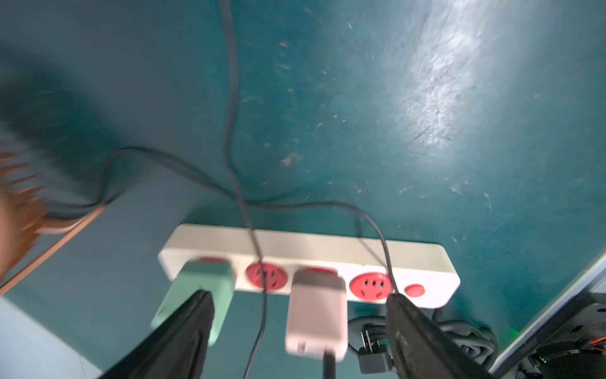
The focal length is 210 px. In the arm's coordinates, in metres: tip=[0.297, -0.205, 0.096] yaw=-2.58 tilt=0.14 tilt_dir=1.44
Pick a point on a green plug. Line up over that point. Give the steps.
Green plug: at (202, 281)
Where the gripper would land: (309, 191)
Error right in the image ≈ -0.077 m
Error up in the image ≈ -0.049 m
Image right, in the arm's axes = (cos(yaw), sin(yaw)) = (cos(-2.58), sin(-2.58)) = (-0.846, -0.533)
Image up, in the arm's axes = (-sin(yaw), cos(yaw)) = (0.533, -0.846)
Move = error right * image right + error up * image up = -0.077 * (-0.846, -0.533) + (-0.049) * (0.533, -0.846) = (0.039, 0.082) m
New position = tip + move = (0.297, -0.205) + (0.039, 0.082) = (0.336, -0.123) m
Length of the move = sqrt(0.039^2 + 0.082^2) = 0.091 m
Lined up already (within 0.02 m)? 0.091 >= 0.02, so no
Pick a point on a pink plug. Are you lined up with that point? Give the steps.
Pink plug: at (316, 315)
Where the gripper would land: (309, 191)
Error right in the image ≈ 0.009 m
Error up in the image ≈ -0.060 m
Image right, in the arm's axes = (cos(yaw), sin(yaw)) = (cos(-2.58), sin(-2.58)) = (-0.846, -0.533)
Image up, in the arm's axes = (-sin(yaw), cos(yaw)) = (0.533, -0.846)
Move = error right * image right + error up * image up = 0.009 * (-0.846, -0.533) + (-0.060) * (0.533, -0.846) = (-0.040, 0.046) m
New position = tip + move = (0.297, -0.205) + (-0.040, 0.046) = (0.257, -0.159) m
Length of the move = sqrt((-0.040)^2 + 0.046^2) = 0.061 m
Lined up (within 0.02 m)? 0.061 >= 0.02, so no
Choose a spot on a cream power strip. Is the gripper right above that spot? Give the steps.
Cream power strip: at (327, 250)
Where the gripper would land: (309, 191)
Error right in the image ≈ 0.016 m
Error up in the image ≈ -0.044 m
Image right, in the arm's axes = (cos(yaw), sin(yaw)) = (cos(-2.58), sin(-2.58)) = (-0.846, -0.533)
Image up, in the arm's axes = (-sin(yaw), cos(yaw)) = (0.533, -0.846)
Move = error right * image right + error up * image up = 0.016 * (-0.846, -0.533) + (-0.044) * (0.533, -0.846) = (-0.037, 0.029) m
New position = tip + move = (0.297, -0.205) + (-0.037, 0.029) = (0.260, -0.176) m
Length of the move = sqrt((-0.037)^2 + 0.029^2) = 0.047 m
Lined up (within 0.02 m)? 0.047 >= 0.02, so no
